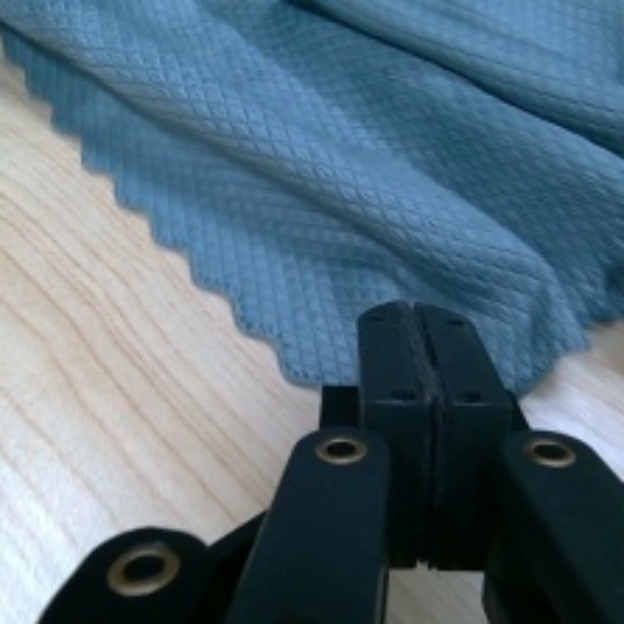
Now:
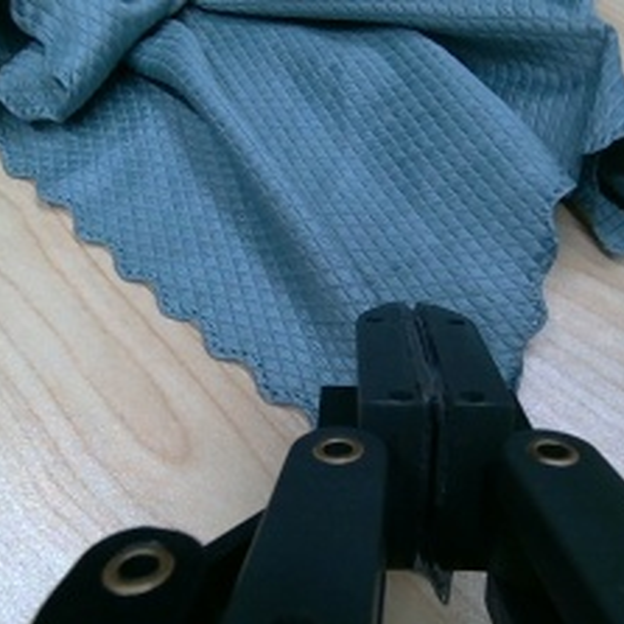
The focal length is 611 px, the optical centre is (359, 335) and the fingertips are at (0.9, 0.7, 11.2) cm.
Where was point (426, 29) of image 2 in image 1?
[493, 90]
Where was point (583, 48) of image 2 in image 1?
out of view
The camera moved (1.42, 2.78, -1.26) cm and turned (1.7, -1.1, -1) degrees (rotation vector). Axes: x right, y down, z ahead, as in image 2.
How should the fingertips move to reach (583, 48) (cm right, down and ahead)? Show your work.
Same point in image 1: out of view, so can't triangulate
Depth ≈ 11.9 cm
Right of the camera = (x - centre x) · depth / focal length = (583 - 359) · 11.9 / 611 = 4.4 cm
Down from the camera = (y - centre y) · depth / focal length = (48 - 335) · 11.9 / 611 = -5.6 cm
Offset = (right, down, depth) - fingertips = (4.4, -5.6, 11.9) - (0.9, 0.7, 11.2) = (3.5, -6.3, 0.7) cm
Would closing now pinch that exact spot? no
